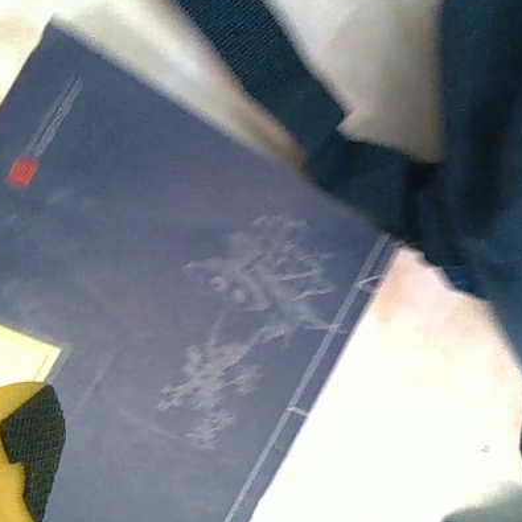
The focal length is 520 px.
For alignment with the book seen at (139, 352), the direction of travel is left.
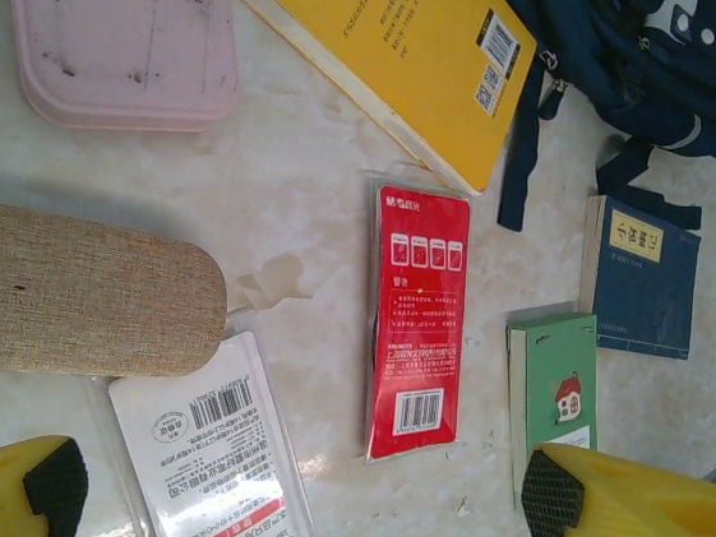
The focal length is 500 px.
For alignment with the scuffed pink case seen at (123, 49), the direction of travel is left.
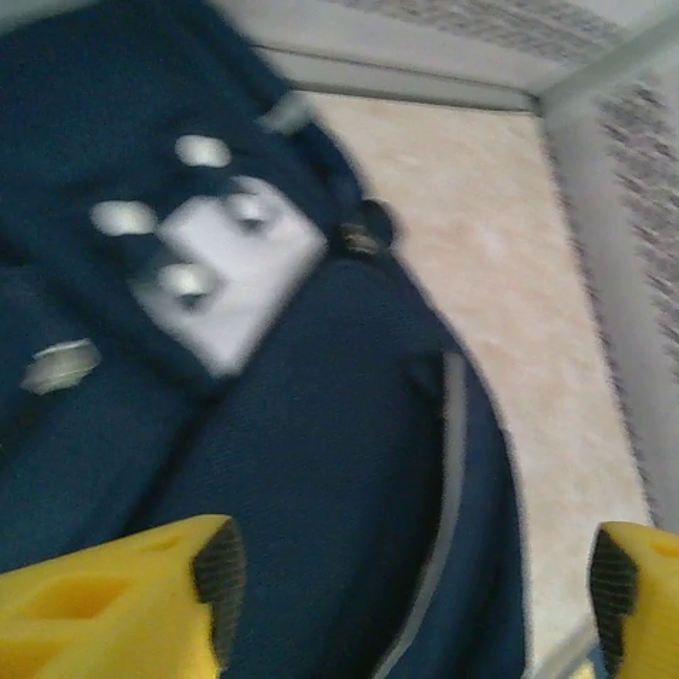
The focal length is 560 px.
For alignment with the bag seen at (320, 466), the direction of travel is left.
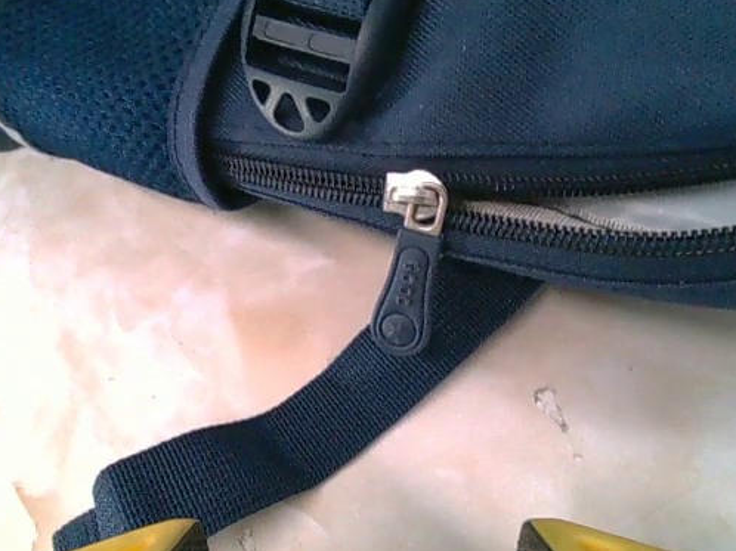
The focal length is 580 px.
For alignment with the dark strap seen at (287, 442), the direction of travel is left.
